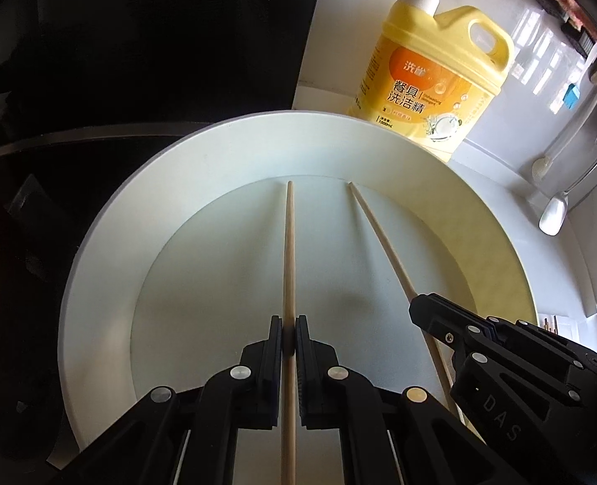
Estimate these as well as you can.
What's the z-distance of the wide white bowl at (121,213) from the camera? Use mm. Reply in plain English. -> I'd say 105 mm.
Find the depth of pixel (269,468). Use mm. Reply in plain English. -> The camera is 98 mm from pixel (269,468).
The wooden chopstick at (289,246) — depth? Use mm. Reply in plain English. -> Approximately 158 mm.
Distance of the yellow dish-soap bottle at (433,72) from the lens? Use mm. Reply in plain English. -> About 169 mm.
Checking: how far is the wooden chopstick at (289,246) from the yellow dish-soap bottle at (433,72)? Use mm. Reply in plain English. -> I get 203 mm.
